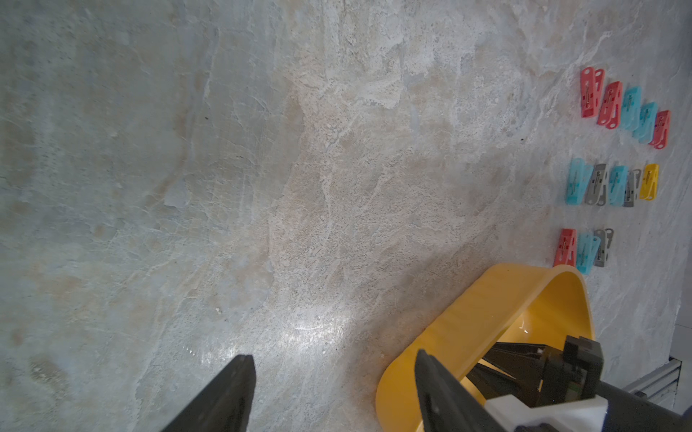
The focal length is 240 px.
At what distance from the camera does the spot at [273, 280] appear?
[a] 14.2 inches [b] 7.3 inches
[b]
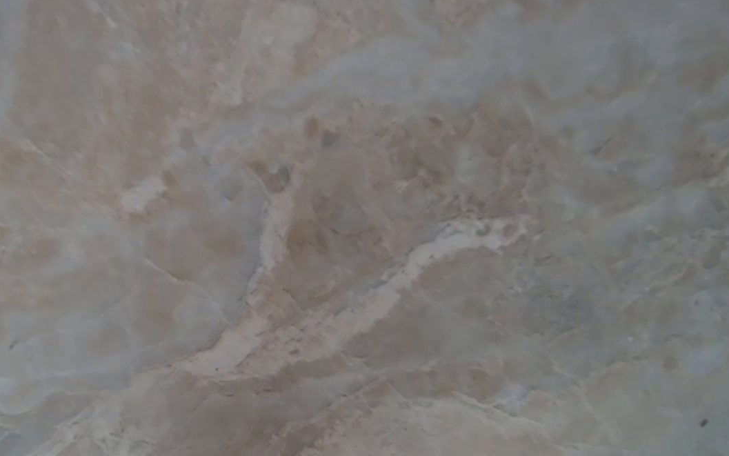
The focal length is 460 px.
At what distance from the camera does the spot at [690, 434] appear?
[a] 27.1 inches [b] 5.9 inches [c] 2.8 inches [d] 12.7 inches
[b]
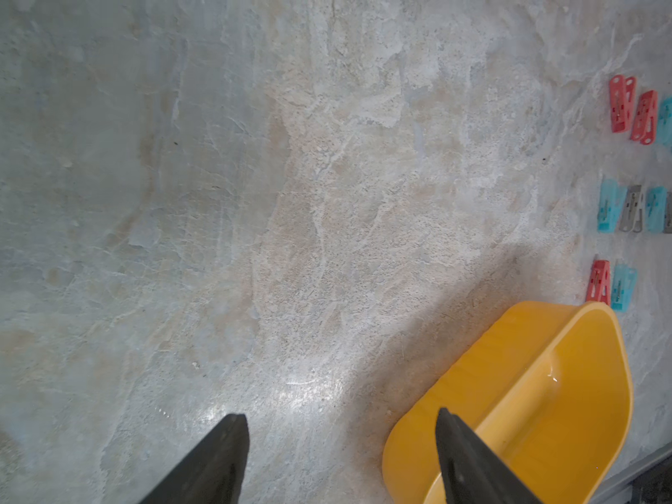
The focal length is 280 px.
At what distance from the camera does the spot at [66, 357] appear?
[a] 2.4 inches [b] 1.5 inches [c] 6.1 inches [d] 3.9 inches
[c]
